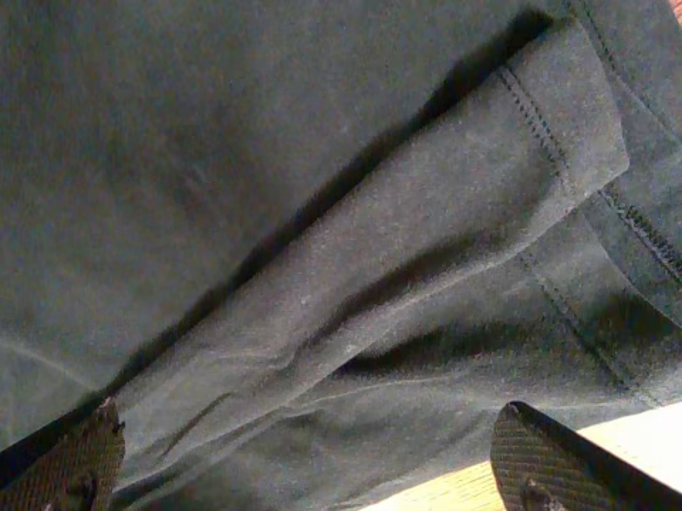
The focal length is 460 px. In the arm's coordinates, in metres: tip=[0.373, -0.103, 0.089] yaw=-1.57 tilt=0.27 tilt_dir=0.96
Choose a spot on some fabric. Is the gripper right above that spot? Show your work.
Fabric: pixel (318, 222)
Where the gripper would land: (358, 282)
Offset right in the image ≈ -0.016 m
Offset up in the image ≈ 0.023 m
Image right, in the arm's axes = (cos(yaw), sin(yaw)) = (cos(-1.57), sin(-1.57)) = (0.001, -1.000)
Image up, in the arm's axes = (-sin(yaw), cos(yaw)) = (1.000, 0.001)
Move = offset right × image right + offset up × image up = -0.016 × (0.001, -1.000) + 0.023 × (1.000, 0.001) = (0.023, 0.016) m
New position = tip + move = (0.373, -0.103) + (0.023, 0.016) = (0.396, -0.087) m
Distance to move = √(0.023² + 0.016²) = 0.028 m
Lined up (within 0.02 m)? 0.028 ≥ 0.02, so no
